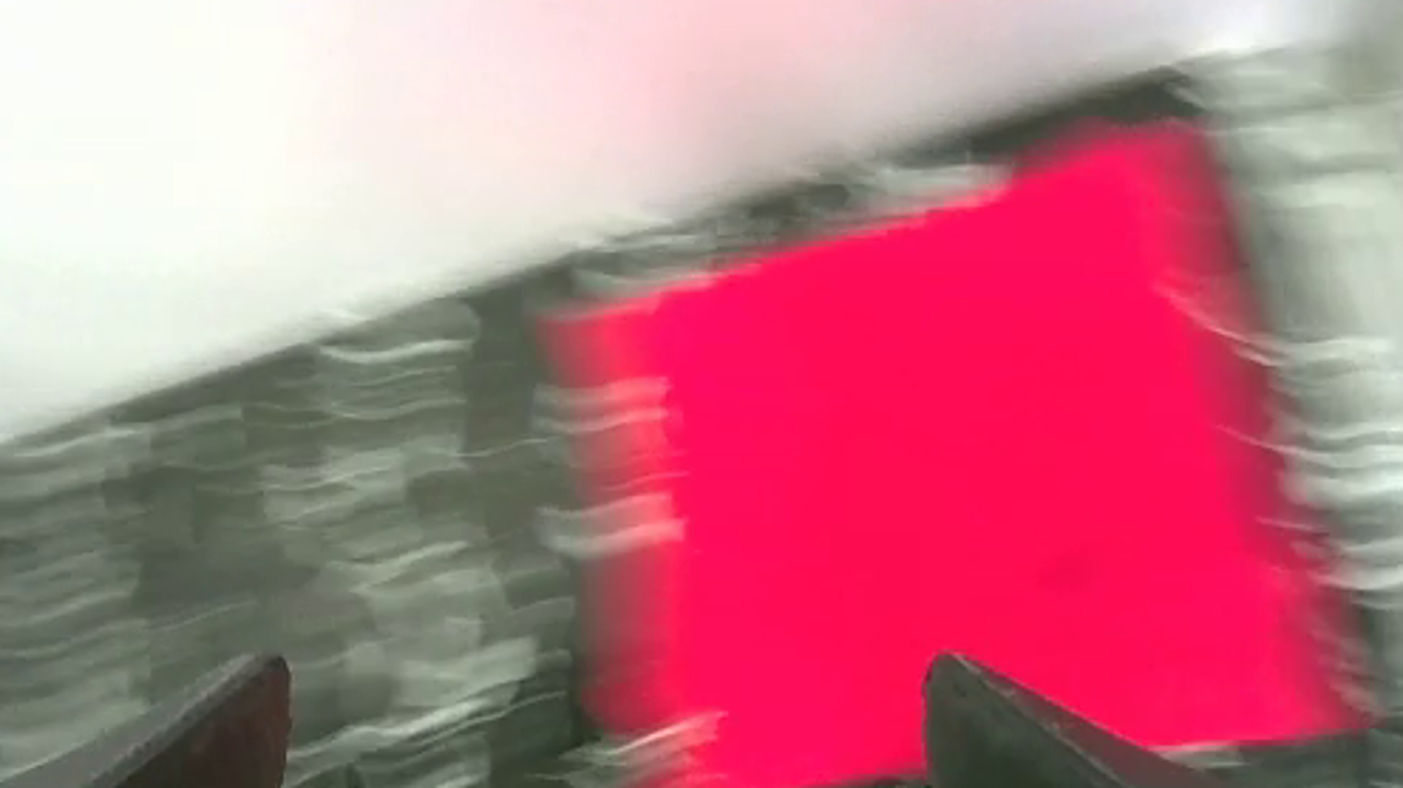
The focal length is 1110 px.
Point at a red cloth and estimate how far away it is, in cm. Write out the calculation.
Position in the image: (973, 426)
Endpoints: (669, 496), (1272, 426)
Apparent size = sqrt((1272 - 669)**2 + (496 - 426)**2) = 607 px
Real size ~ 23.2 cm
Depth = focal length * real size / apparent size = 1110 * 23.2 / 607 = 42.4 cm
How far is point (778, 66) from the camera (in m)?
0.425
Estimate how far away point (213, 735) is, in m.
0.123
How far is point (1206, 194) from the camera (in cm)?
43.1
